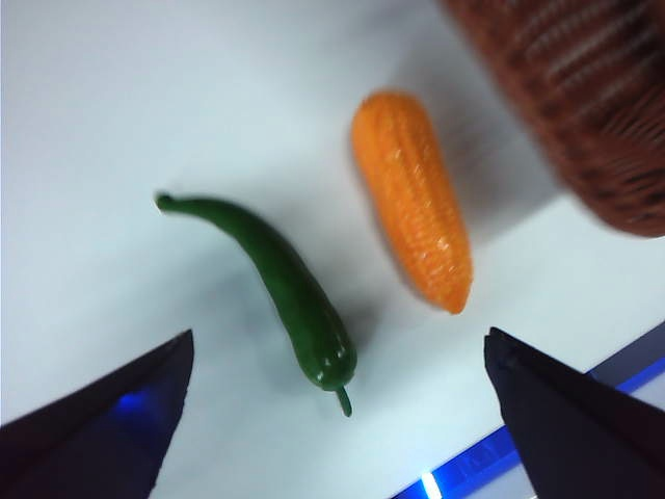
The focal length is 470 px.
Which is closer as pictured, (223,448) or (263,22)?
(223,448)

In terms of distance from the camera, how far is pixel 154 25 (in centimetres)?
33.1

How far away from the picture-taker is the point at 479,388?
284 millimetres

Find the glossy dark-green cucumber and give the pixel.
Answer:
[276,285]

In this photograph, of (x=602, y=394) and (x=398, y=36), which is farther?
(x=398, y=36)

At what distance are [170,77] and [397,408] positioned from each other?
262 mm

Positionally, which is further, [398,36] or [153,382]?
[398,36]

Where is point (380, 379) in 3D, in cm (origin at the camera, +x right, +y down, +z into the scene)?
(2.5, 7.9, 28.6)

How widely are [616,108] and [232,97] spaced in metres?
0.23

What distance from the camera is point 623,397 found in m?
0.09

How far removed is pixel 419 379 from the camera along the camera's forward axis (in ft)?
0.94

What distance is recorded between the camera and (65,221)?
1.002ft

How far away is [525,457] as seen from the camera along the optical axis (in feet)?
0.36

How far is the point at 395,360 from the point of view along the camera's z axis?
287mm

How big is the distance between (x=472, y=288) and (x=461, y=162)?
0.08 meters

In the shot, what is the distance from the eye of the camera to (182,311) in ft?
0.96

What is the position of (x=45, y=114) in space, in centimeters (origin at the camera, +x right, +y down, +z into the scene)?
(-20.0, -9.2, 32.1)

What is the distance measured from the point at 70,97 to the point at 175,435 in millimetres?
235
